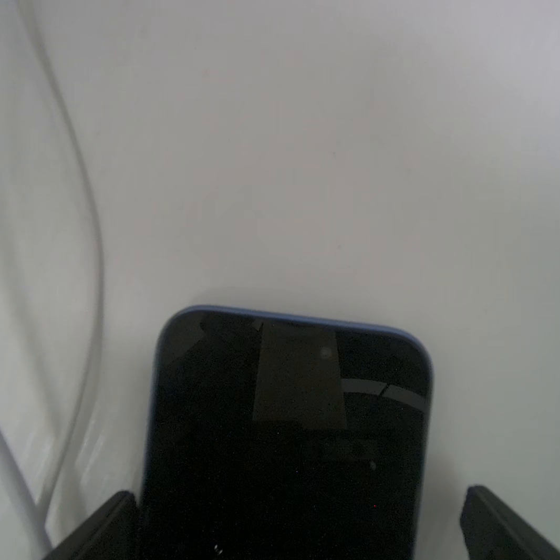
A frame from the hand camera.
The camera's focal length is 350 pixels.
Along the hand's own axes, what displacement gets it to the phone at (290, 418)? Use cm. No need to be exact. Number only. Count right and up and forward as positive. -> [0, 2, 1]
